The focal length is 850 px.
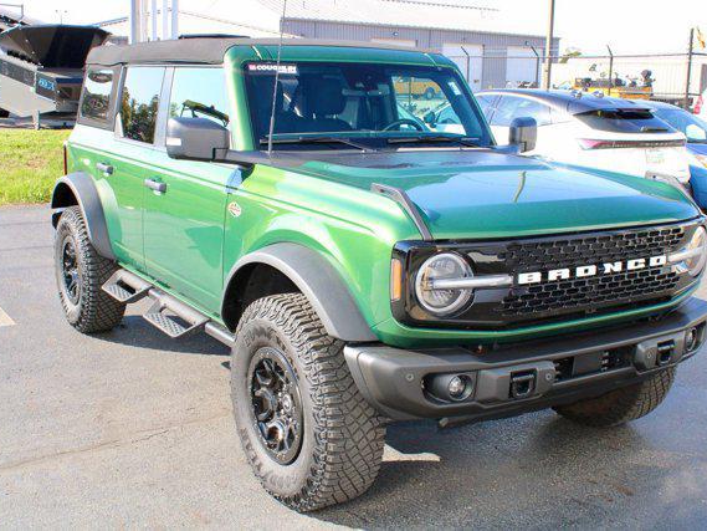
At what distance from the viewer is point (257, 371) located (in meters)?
3.81

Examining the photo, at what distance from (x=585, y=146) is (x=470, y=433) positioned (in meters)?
5.66

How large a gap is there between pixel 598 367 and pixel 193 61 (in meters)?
2.72

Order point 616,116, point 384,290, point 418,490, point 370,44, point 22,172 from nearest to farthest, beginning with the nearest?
point 384,290, point 418,490, point 370,44, point 616,116, point 22,172

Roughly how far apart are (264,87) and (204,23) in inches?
1836

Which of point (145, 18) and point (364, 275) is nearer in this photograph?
point (364, 275)

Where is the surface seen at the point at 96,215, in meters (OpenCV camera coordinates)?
(-1.69, -0.33, 5.63)

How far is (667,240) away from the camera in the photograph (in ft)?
12.1

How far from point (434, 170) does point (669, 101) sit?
24918 millimetres

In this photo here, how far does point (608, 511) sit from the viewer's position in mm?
3657

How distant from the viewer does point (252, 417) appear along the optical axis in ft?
12.6

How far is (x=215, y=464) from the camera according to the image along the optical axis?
13.3 feet

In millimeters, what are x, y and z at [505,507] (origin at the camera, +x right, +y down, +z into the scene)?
(655, 1046, 3679)

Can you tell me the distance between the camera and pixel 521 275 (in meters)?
3.25

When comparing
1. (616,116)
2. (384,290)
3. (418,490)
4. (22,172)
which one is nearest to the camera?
(384,290)

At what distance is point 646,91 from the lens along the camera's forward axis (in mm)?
29060

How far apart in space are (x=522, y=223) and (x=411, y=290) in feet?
1.74

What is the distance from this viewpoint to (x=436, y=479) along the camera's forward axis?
3945 mm

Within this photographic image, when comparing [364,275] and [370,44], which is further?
[370,44]

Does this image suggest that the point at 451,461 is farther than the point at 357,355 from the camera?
Yes

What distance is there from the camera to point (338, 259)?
3.38m

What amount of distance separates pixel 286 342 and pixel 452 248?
806mm

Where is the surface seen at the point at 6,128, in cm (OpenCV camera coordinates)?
(-796, -314, 1963)
